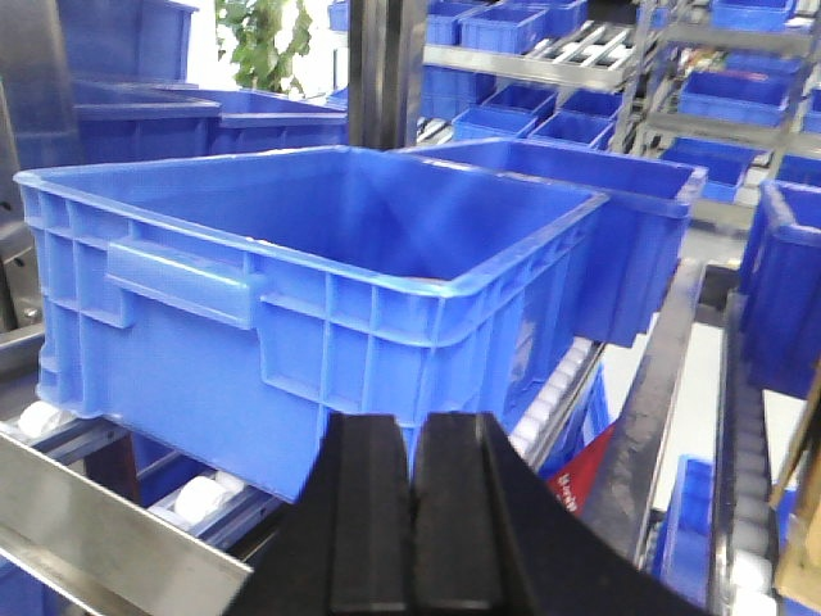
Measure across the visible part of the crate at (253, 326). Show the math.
Actual size ≈ 47.2 cm
Endpoints: (45, 344), (575, 300)
Size in the image = √((575 - 45)² + (344 - 300)²) = 532 px
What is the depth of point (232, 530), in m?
0.42
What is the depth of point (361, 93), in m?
1.04
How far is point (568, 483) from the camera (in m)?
0.88
